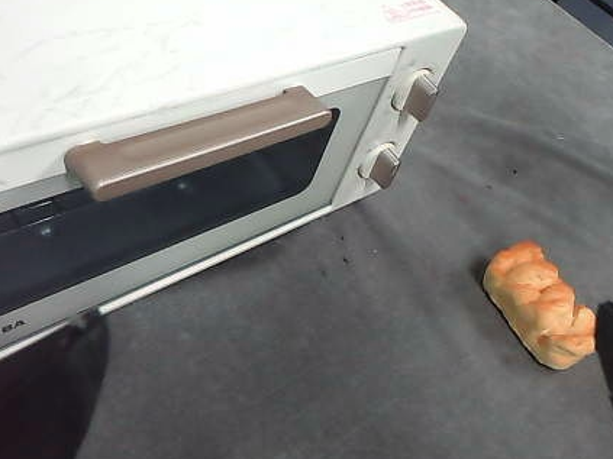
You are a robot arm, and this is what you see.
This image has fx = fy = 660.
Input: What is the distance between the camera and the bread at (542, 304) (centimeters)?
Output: Maybe 51.4 cm.
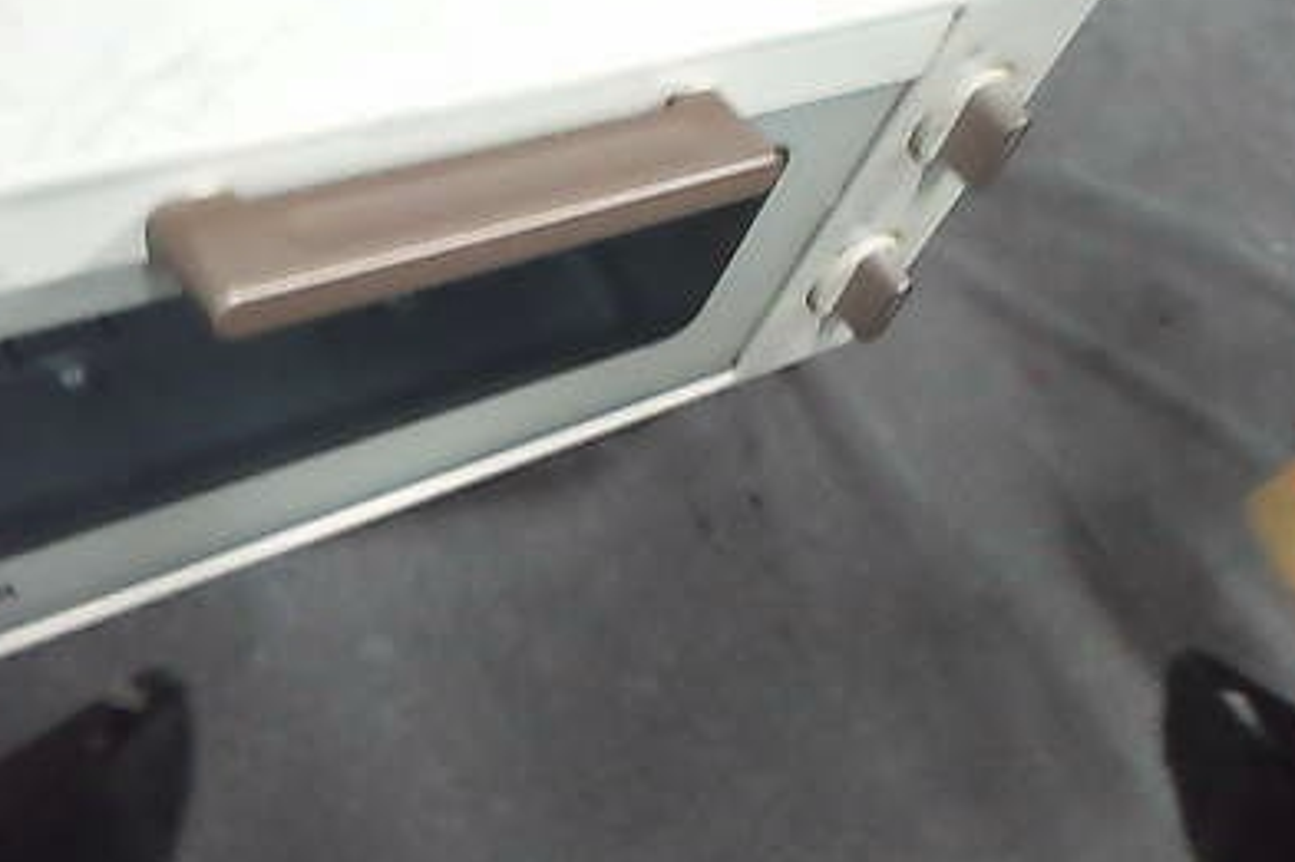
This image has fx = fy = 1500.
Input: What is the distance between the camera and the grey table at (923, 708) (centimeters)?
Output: Maybe 49.5 cm.
